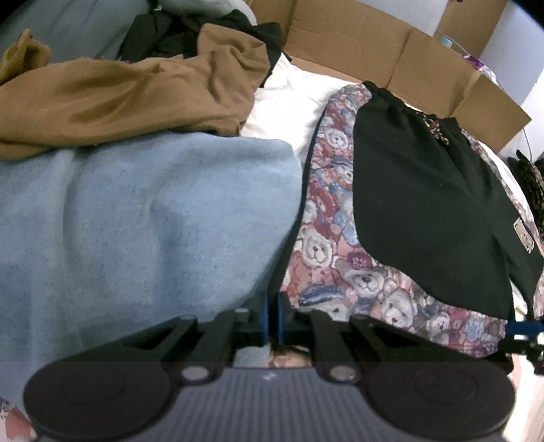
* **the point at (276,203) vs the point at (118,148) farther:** point at (276,203)
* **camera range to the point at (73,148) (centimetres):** 11.9
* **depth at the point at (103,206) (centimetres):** 12.7
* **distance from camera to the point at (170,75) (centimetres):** 16.1
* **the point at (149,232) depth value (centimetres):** 13.8
